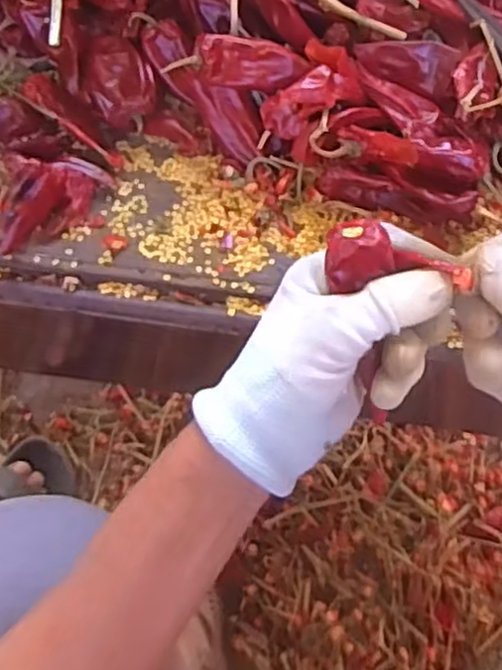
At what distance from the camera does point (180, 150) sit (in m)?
0.442

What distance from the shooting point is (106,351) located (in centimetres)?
83.8

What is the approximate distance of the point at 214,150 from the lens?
0.439 m

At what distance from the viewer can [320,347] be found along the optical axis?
11.94 inches

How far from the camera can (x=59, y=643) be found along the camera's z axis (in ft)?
1.054

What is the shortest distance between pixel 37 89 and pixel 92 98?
0.037 meters

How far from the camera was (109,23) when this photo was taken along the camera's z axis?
451 mm

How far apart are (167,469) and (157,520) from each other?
0.067 feet

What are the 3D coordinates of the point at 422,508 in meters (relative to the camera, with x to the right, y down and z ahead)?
(0.184, 0.174, 0.760)

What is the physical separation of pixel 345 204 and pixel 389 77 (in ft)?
0.274

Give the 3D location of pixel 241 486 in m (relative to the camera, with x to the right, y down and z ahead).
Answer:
(-0.001, 0.062, 0.333)

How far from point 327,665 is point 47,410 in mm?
402

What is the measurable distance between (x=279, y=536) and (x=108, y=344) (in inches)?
11.04

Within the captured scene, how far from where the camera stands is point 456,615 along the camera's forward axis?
0.750 meters

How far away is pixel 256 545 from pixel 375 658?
0.150 meters

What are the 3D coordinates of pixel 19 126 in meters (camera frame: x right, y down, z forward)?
(-0.145, -0.135, 0.443)

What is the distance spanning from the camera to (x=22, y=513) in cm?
39.6

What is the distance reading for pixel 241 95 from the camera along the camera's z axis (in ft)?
1.327
